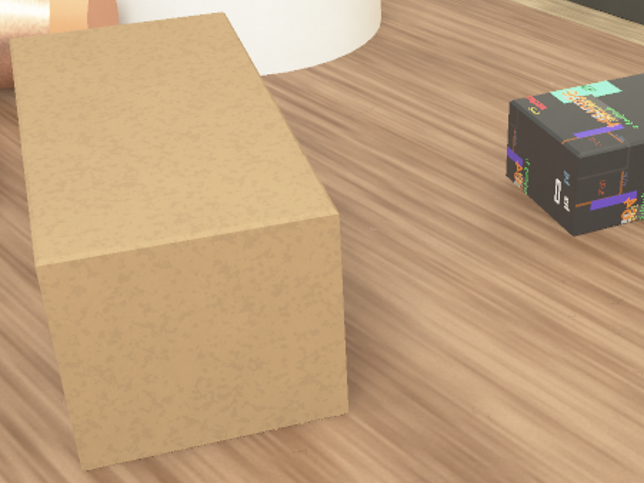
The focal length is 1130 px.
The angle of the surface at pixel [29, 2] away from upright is 37°.
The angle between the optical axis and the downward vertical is 59°.
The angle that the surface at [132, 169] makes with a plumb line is 90°.
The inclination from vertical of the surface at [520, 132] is 0°.
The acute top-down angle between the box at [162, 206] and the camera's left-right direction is 75°.
